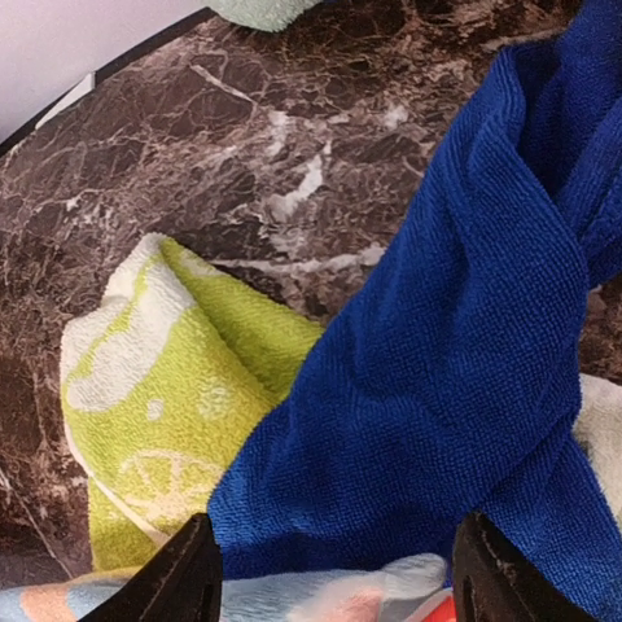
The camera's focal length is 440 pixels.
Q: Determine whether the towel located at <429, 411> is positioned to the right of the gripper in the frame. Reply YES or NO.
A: YES
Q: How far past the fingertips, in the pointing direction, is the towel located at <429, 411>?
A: About 1.7 centimeters, forward only.
